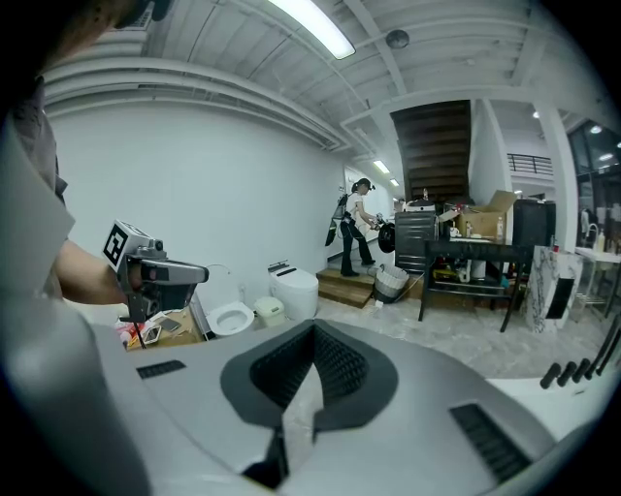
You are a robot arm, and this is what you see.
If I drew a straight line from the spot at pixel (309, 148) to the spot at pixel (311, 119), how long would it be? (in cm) 64.5 centimeters
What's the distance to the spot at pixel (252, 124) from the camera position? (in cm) 146.3 centimeters
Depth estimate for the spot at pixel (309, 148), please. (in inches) 89.1 inches
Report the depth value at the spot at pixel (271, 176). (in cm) 176.1 centimeters
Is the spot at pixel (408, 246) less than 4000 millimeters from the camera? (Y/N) Y
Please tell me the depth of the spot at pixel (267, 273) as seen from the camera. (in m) 1.796 meters
